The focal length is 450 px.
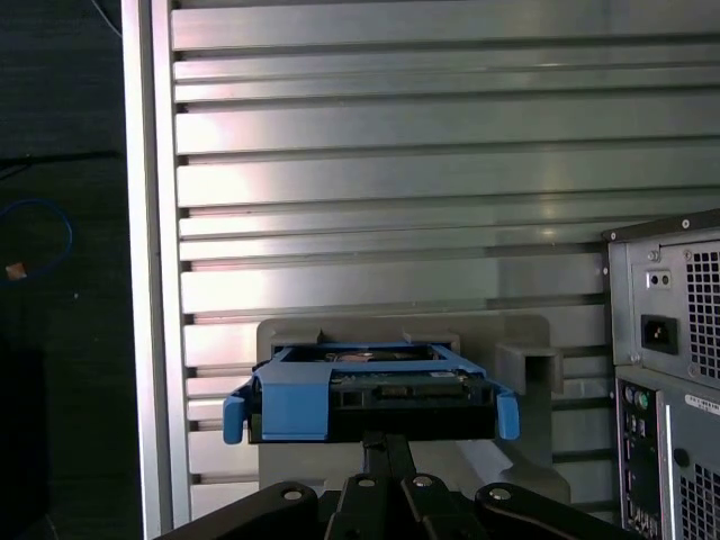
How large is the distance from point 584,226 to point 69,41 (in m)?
1.380

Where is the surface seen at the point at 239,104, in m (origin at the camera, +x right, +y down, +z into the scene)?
(-0.092, -0.130, 0.335)

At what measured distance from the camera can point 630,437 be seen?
312 mm

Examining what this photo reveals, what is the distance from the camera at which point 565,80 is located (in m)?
0.340

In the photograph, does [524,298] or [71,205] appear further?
[71,205]

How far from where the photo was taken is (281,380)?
0.598 feet

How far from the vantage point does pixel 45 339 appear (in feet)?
3.723

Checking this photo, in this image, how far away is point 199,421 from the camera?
13.05 inches

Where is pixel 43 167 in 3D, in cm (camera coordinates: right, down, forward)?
(-82.9, -28.4, 115.0)

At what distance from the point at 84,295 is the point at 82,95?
1.730 feet

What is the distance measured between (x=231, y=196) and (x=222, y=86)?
0.084 meters

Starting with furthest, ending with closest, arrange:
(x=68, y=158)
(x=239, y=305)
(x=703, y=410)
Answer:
(x=68, y=158) > (x=239, y=305) > (x=703, y=410)

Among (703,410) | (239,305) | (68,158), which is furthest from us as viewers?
(68,158)

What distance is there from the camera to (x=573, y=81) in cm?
34.0

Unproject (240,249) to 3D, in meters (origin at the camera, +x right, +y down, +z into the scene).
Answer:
(-0.090, -0.020, 0.333)

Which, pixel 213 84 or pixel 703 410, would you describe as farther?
pixel 213 84

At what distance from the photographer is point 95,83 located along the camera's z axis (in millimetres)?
1160

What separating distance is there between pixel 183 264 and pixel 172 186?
0.059m

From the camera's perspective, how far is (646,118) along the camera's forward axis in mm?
342

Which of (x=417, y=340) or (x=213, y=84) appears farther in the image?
(x=213, y=84)

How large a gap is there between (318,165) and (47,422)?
1.195 metres

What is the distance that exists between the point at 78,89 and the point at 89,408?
2.740 ft

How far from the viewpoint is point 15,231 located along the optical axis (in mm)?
1142
